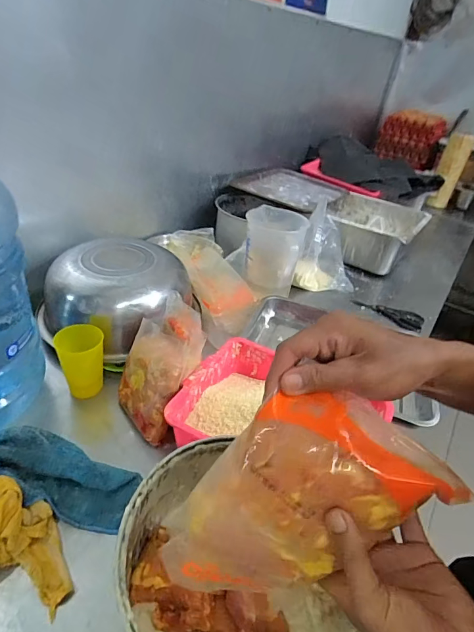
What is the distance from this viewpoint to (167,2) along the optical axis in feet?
3.003

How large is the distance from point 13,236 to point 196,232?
1.958 feet

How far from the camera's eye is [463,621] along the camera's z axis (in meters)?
0.256

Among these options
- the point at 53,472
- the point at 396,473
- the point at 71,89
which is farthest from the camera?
the point at 71,89

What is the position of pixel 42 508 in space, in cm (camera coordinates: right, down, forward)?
(-25.1, 24.8, 49.2)

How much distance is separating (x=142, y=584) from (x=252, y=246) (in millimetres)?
686

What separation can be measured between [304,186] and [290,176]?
0.107 meters

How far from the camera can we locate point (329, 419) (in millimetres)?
285

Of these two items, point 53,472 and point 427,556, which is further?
point 53,472

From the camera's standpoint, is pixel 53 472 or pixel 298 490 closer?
pixel 298 490

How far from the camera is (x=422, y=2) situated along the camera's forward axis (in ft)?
6.328

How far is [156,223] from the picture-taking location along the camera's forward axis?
1109mm

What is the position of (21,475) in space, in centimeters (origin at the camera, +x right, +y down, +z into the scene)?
(-29.7, 22.1, 52.7)

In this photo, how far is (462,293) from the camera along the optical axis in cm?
228.7

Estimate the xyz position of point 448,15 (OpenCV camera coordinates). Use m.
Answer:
(1.009, -1.435, 1.947)

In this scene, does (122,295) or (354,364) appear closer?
(354,364)

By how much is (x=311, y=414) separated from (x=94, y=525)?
38.4 centimetres

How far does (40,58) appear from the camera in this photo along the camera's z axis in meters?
0.743

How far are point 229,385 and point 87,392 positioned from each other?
0.808 ft

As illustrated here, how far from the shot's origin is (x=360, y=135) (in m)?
2.389

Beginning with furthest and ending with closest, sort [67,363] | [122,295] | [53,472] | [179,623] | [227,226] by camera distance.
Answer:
[227,226], [122,295], [67,363], [53,472], [179,623]

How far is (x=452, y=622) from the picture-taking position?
0.256m

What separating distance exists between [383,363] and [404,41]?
2.297 meters
